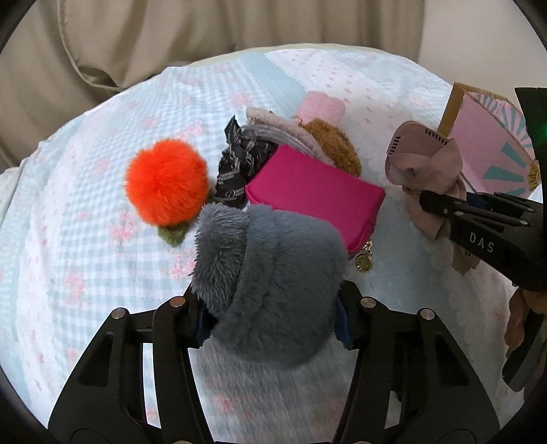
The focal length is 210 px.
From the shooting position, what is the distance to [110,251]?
0.167 metres

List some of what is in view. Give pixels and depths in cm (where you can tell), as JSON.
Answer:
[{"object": "black printed ribbon", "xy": [239, 167], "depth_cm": 19.4}, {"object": "bed", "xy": [85, 239]}, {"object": "magenta pouch", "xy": [315, 198], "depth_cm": 15.3}, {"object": "orange pompom", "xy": [167, 182], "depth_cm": 14.9}]

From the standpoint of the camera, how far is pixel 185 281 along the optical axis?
15.3cm

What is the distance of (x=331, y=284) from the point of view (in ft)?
0.278

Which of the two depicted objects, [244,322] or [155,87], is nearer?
[244,322]

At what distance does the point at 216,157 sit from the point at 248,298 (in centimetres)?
19.3

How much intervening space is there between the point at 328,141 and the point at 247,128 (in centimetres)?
8.4

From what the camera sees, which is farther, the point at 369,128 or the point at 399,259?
the point at 369,128

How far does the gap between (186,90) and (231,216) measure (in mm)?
425

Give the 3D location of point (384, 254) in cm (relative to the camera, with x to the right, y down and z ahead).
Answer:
(9.4, 3.6, 15.8)

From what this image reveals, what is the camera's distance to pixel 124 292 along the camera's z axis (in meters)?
0.144

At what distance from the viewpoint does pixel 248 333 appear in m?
0.075

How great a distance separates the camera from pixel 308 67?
438 mm

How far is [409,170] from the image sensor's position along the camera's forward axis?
0.159 m

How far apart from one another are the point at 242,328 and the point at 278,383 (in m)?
0.081

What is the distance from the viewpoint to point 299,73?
1.333ft

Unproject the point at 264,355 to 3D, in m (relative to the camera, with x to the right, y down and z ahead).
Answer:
(-0.004, 0.062, 0.076)
